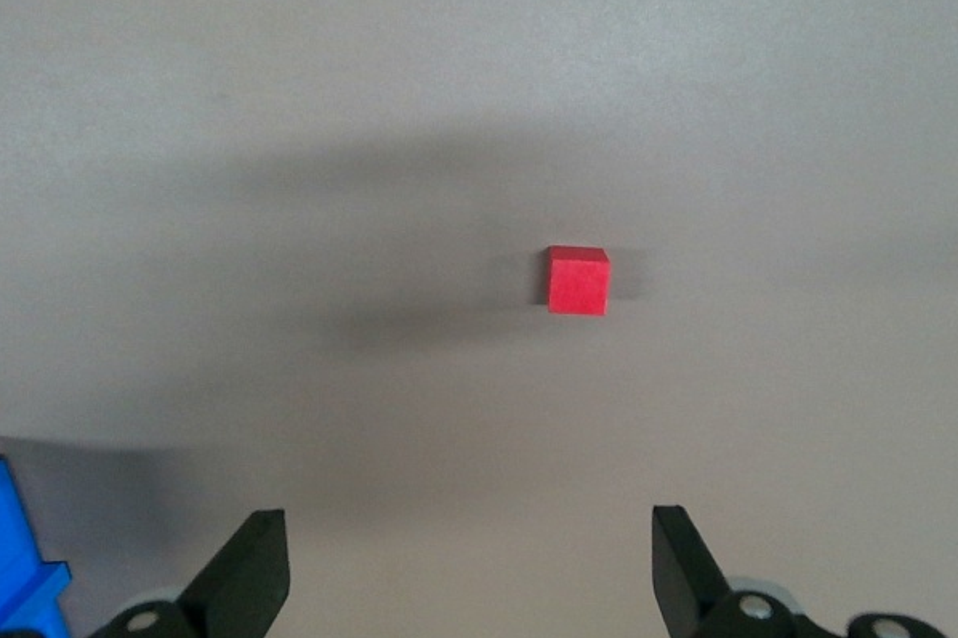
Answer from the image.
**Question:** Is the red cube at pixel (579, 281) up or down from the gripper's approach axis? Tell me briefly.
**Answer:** You'd move up.

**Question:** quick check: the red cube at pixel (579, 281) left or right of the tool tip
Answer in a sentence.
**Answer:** Measured against the claw, the red cube at pixel (579, 281) lies right.

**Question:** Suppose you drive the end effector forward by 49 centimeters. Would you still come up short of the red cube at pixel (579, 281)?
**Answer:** No.

